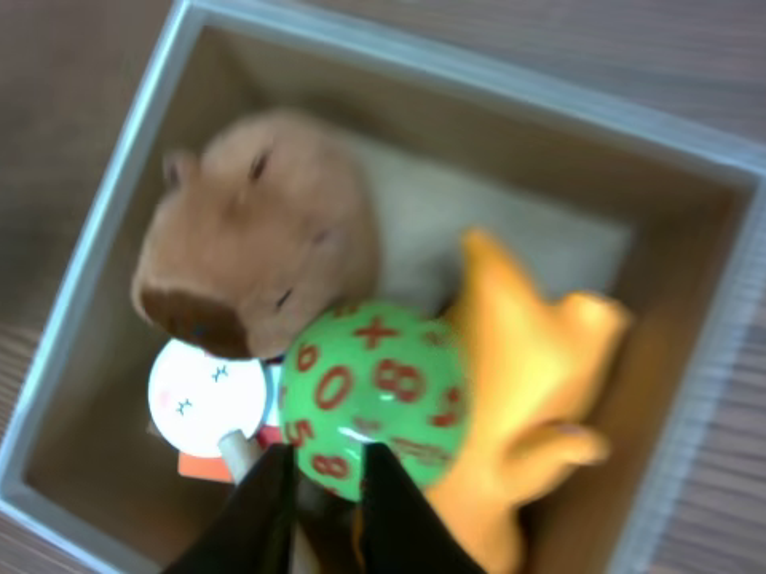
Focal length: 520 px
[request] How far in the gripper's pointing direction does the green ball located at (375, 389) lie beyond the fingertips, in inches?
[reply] roughly 1.9 in
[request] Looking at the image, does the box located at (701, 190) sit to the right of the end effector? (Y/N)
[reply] Y
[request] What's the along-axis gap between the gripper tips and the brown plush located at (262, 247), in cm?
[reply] roughly 7.6 cm
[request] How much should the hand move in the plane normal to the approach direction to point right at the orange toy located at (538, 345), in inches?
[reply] right by 3.0 in / down by 0.9 in
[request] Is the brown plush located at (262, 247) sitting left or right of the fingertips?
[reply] left
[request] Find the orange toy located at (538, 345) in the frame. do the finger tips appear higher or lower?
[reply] lower
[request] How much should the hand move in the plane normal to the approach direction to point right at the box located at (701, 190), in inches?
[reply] right by 4.6 in / up by 1.3 in
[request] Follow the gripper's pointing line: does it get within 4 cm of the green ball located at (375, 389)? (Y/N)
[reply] Y
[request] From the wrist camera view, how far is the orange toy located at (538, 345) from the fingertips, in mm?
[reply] roughly 117 mm
